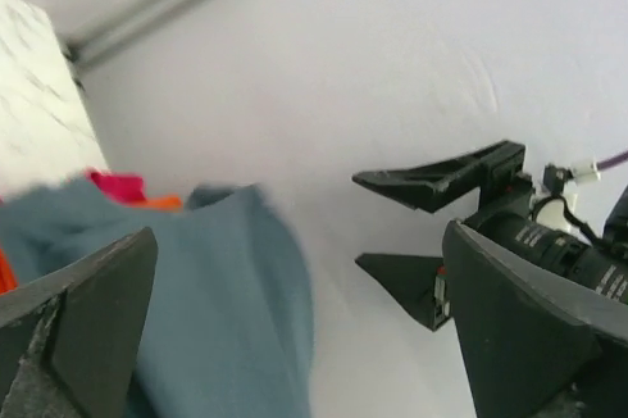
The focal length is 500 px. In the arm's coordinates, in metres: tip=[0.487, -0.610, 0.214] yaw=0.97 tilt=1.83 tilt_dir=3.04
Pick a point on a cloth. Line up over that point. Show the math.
Cloth: pixel (217, 413)
Where the gripper would land: left of the picture
Error right in the picture: about 0.083 m
Error up in the picture: about 0.057 m
Picture right, in the arm's axes = (cos(yaw), sin(yaw)) = (cos(0.97), sin(0.97)) = (0.565, 0.825)
Picture up, in the arm's axes = (-sin(yaw), cos(yaw)) = (-0.825, 0.565)
Move = error right * picture right + error up * picture up = 0.083 * (0.565, 0.825) + 0.057 * (-0.825, 0.565) = (0.000, 0.101) m
Target = tip + move = (0.487, -0.610) + (0.000, 0.101) = (0.487, -0.509) m
Length of the move = sqrt(0.000^2 + 0.101^2) = 0.101 m
Lined up before moving (within 0.02 m)? 0.101 >= 0.02, so no
